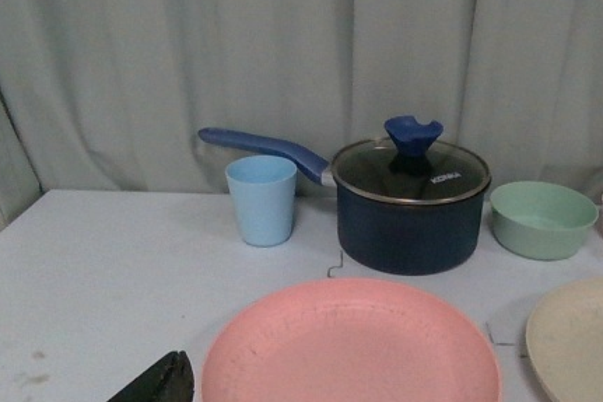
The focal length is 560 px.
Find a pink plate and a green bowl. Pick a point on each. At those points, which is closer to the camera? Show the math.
Pink plate: pixel (350, 391), depth ~ 43.7 cm
Green bowl: pixel (536, 209), depth ~ 68.0 cm
Depths: 43.7 < 68.0
Answer: pink plate
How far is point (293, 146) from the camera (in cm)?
63.7
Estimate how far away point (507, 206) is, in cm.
67.5
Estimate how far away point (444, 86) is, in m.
0.627
